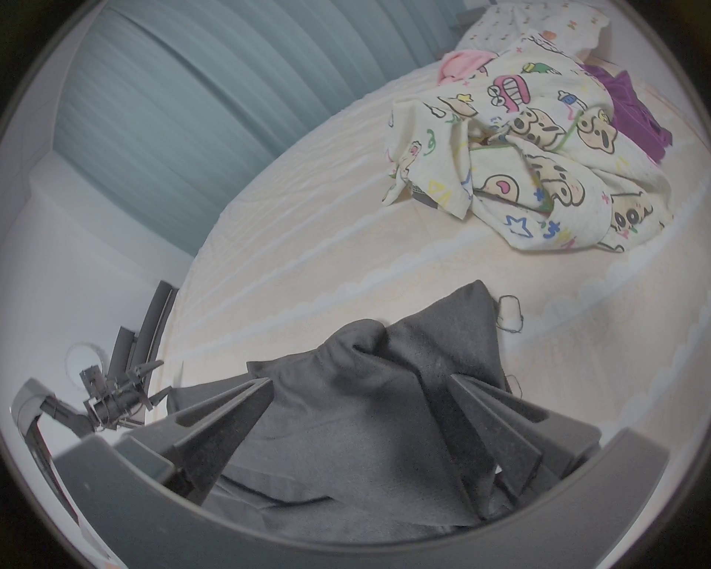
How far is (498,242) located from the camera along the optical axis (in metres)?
0.116

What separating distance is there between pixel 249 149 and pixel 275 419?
1616 millimetres

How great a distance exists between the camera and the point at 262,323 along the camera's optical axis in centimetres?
22.4

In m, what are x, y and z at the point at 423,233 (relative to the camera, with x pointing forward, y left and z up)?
(0.156, -0.058, 0.043)

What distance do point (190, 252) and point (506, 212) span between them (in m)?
2.729

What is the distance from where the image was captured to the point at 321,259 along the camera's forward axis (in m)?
0.216

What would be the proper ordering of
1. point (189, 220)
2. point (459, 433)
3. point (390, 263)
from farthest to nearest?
1. point (189, 220)
2. point (390, 263)
3. point (459, 433)

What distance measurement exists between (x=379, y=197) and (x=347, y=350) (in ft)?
0.576

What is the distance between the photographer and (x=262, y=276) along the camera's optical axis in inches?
11.10

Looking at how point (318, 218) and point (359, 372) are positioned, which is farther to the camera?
point (318, 218)

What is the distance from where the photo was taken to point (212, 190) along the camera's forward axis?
1.321m

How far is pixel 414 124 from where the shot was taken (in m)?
0.129

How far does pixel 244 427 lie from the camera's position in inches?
2.40

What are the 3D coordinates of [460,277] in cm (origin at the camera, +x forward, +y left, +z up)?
(12.3, -7.3, 0.5)

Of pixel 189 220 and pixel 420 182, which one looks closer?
pixel 420 182

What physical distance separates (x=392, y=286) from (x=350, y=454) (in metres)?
0.119

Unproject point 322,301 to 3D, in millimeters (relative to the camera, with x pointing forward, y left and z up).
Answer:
(184, 31, -16)

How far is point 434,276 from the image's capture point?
0.134 metres

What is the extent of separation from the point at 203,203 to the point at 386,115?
72.17 inches

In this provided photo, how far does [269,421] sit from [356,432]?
0.286 feet

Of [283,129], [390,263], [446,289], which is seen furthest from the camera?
[283,129]

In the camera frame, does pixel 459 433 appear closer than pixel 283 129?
Yes

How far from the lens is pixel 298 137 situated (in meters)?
1.090
